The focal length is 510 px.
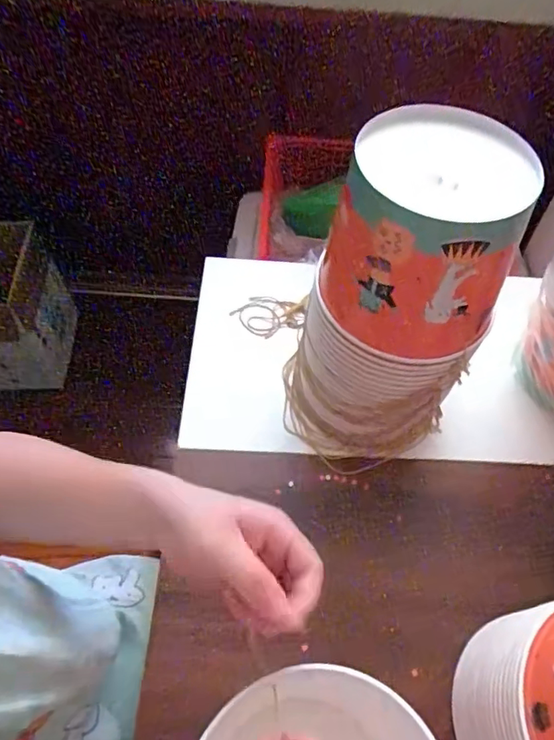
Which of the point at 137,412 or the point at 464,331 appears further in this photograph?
the point at 137,412

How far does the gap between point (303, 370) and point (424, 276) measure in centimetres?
21.3

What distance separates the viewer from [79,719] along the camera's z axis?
40.8cm

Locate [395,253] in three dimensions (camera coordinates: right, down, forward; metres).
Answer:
(0.082, -0.081, 0.346)

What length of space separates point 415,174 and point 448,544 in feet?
1.153

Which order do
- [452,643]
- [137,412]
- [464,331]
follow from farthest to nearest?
[137,412]
[452,643]
[464,331]

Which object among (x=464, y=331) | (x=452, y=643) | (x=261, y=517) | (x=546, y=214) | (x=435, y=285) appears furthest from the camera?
(x=546, y=214)

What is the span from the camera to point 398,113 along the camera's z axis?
371mm

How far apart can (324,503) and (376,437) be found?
0.089 metres

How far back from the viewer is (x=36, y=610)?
1.196 feet

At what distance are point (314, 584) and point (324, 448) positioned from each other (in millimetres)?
258

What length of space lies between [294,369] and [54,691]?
0.375 meters

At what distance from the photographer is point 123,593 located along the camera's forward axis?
0.533 metres

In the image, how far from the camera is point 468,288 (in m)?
0.361

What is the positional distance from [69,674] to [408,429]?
361mm

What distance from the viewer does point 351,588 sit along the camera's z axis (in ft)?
1.566

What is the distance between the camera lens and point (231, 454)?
538 millimetres

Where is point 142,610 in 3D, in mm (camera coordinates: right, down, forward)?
(-137, 245, 523)

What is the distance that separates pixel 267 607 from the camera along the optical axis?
276 millimetres

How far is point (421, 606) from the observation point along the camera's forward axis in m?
0.471

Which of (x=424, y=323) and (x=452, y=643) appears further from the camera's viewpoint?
(x=452, y=643)

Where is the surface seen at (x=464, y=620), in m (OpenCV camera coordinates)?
(0.175, 0.232, 0.465)

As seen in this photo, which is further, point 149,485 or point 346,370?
point 346,370
